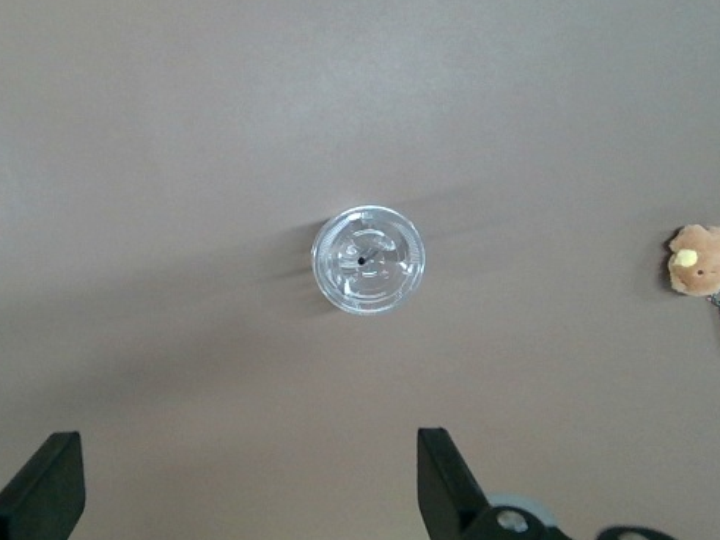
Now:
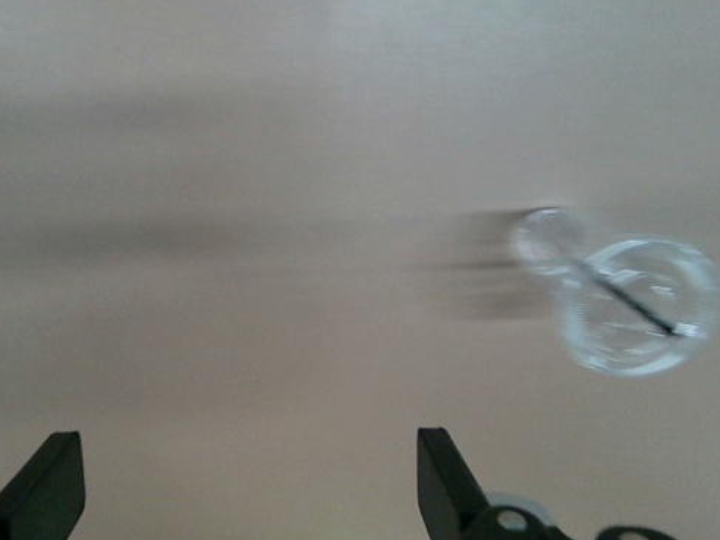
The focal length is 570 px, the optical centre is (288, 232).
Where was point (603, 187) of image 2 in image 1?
[377, 190]
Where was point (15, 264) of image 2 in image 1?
out of view
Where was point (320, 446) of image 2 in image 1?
[221, 452]
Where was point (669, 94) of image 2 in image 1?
[400, 114]
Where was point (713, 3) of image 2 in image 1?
[406, 47]
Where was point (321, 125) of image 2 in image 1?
[156, 189]
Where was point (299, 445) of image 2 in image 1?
[204, 454]
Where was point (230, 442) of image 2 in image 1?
[147, 463]
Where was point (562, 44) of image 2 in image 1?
[311, 96]
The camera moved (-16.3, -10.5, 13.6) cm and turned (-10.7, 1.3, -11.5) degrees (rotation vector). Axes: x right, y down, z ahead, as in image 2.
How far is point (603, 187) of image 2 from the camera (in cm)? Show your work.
Same point in image 1: (377, 190)
Lens distortion: small
Without the rotation = (377, 190) rotated by (10.7, -1.3, 11.5) degrees = (384, 99)
Parallax in x = 384 − 603 = -219 px
Pixels from centre = 384 − 288 = 96 px
Depth = (focal length × move right − pixels from centre × move ahead) / parallax = (570 × (-16.3) − 96 × 13.6) / (-219) = (-9291 − 1305.6) / (-219) = -10596.6 / (-219) = 48.4 cm
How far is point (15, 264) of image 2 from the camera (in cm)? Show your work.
Same point in image 1: out of view, so can't triangulate
Estimated depth ≈ 51.4 cm
